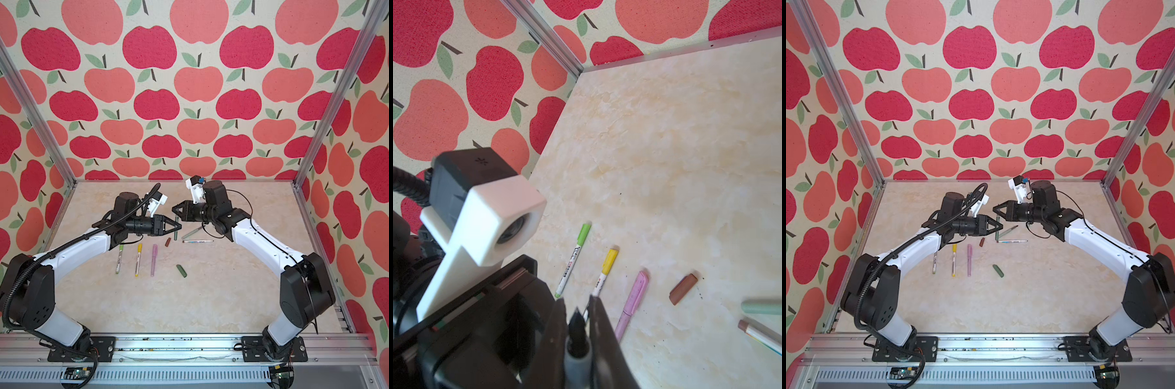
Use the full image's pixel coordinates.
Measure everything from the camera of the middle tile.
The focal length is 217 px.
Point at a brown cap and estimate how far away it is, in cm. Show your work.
Location: (682, 289)
Edge pixels: (670, 300), (694, 276)
Size in pixels = sqrt((694 - 670)^2 + (300 - 276)^2) = 34 px
Real size: about 4.2 cm
Depth = focal length * real size / size in pixels = 217 * 4.2 / 34 = 26.8 cm
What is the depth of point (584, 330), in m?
0.070
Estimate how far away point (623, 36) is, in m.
0.518
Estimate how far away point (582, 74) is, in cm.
66.9
